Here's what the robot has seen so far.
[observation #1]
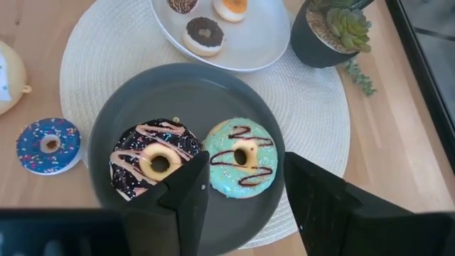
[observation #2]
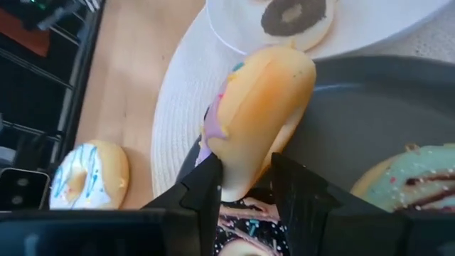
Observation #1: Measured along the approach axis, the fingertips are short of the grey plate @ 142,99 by 14 cm.
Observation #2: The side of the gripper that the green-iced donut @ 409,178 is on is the right.
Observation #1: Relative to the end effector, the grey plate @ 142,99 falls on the left.
